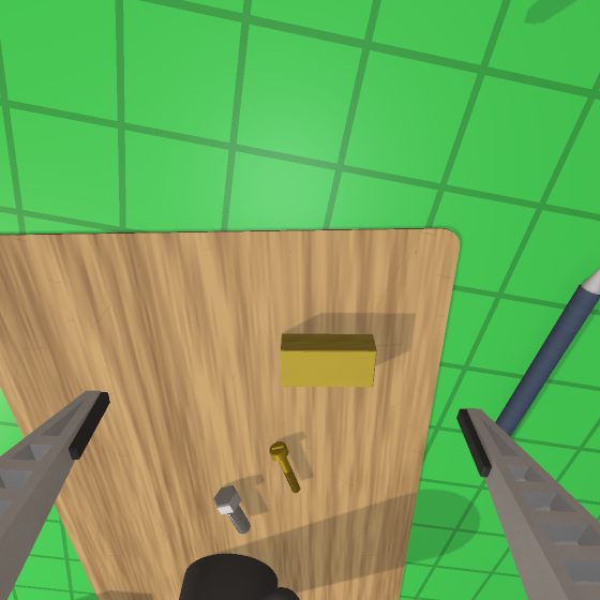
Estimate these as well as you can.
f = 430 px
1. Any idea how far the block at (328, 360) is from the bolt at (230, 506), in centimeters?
13.6 centimeters.
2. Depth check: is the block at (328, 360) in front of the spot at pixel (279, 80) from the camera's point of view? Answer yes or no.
No.
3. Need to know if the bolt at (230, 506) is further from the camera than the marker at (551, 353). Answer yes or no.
Yes.
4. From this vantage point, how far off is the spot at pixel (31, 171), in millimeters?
198 millimeters.
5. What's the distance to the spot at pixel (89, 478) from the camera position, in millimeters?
298 millimeters.
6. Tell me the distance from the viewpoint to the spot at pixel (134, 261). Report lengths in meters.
0.218 meters.
